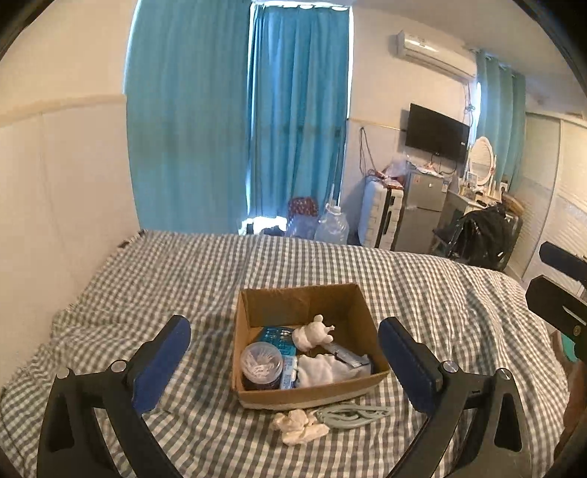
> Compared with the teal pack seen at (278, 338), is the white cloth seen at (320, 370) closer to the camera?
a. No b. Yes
b. Yes
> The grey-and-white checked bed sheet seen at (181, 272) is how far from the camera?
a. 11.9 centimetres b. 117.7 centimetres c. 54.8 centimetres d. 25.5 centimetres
c. 54.8 centimetres
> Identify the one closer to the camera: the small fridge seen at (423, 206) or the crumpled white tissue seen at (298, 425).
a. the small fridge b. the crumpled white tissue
b. the crumpled white tissue
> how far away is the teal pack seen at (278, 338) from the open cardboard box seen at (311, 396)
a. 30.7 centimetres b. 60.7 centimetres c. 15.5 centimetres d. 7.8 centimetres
c. 15.5 centimetres
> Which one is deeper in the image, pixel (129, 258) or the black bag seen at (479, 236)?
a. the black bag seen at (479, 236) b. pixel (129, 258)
a. the black bag seen at (479, 236)
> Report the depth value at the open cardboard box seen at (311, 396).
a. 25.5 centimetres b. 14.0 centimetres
a. 25.5 centimetres
